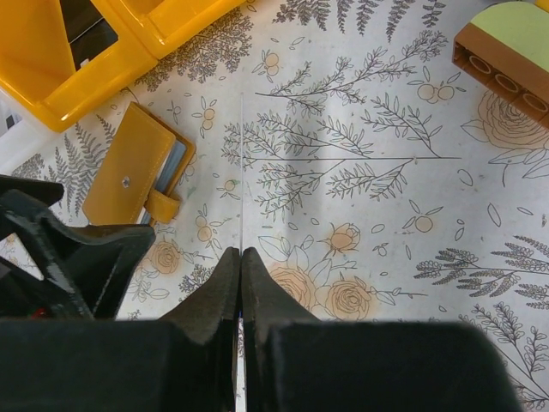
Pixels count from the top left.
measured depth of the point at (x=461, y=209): 0.21 meters.
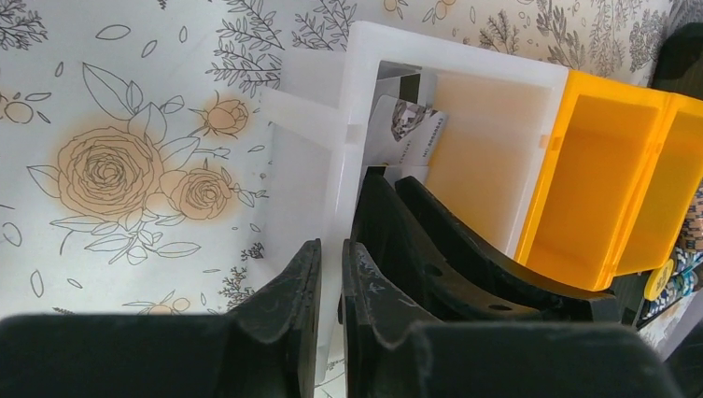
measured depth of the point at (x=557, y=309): 0.15 meters.
